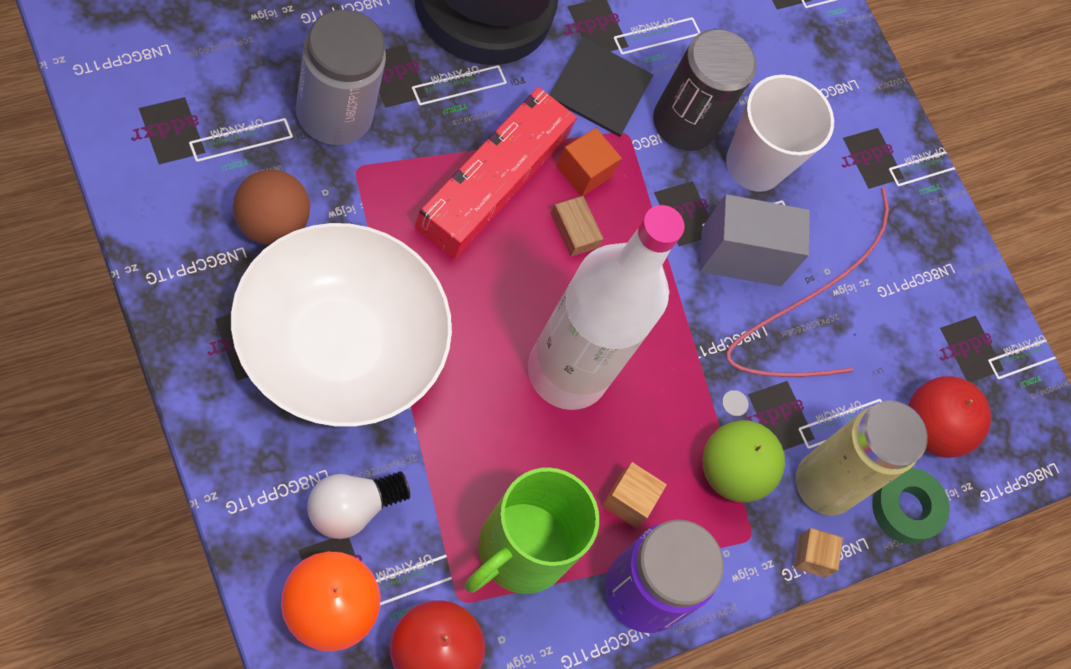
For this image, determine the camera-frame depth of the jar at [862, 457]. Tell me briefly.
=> 1.23 m or so.
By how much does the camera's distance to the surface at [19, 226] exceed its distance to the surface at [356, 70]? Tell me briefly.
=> Close to 1.01 m.
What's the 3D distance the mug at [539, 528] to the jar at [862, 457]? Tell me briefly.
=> It's about 0.28 m.
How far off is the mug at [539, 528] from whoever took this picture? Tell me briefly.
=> Roughly 1.29 m.
